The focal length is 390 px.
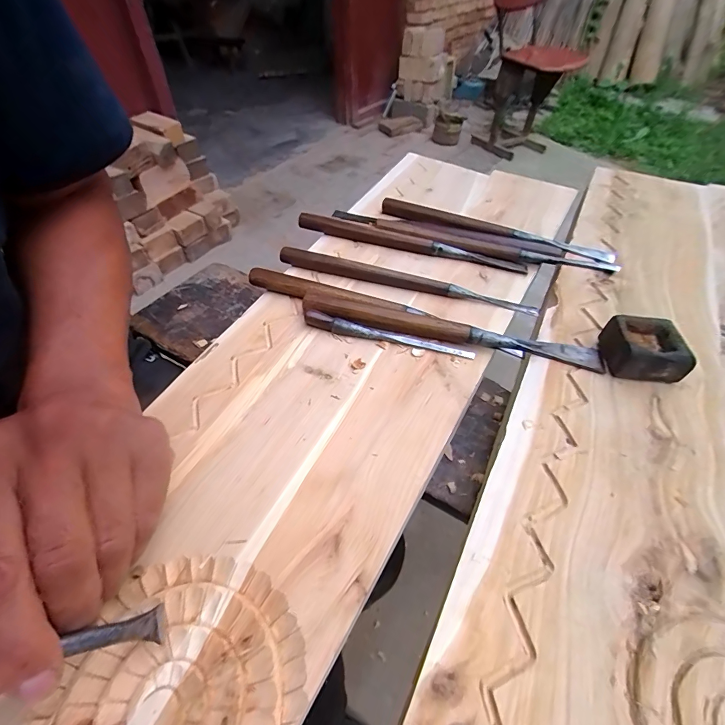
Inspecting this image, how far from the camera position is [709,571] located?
0.214 m

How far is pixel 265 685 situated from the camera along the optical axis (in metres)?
0.184

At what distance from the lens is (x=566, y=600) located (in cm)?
20.4

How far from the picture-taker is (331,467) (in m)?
0.259

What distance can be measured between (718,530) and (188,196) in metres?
1.615

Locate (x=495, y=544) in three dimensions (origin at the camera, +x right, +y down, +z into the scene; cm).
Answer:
(7.6, 10.4, 22.2)

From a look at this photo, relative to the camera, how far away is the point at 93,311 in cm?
28.0

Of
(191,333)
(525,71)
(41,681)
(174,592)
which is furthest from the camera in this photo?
(525,71)

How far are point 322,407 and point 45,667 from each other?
18.7 centimetres

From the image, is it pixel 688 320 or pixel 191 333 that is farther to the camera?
pixel 191 333

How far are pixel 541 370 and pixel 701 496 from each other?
124 mm

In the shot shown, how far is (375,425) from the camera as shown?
0.919 feet

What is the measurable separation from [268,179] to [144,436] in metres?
1.940

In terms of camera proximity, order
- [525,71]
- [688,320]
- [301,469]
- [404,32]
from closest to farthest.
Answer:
[301,469], [688,320], [525,71], [404,32]

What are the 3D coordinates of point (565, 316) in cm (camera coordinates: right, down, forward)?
(18.5, -4.2, 35.5)

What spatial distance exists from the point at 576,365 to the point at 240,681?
0.301 metres

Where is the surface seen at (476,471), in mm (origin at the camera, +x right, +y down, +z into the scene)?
(95, 90, 323)

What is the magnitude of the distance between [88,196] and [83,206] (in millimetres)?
11

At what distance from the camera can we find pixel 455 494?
1.013ft

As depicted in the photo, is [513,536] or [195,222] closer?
[513,536]

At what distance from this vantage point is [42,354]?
24.6 centimetres

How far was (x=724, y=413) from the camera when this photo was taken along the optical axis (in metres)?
0.285

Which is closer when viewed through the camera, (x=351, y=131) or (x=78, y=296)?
(x=78, y=296)
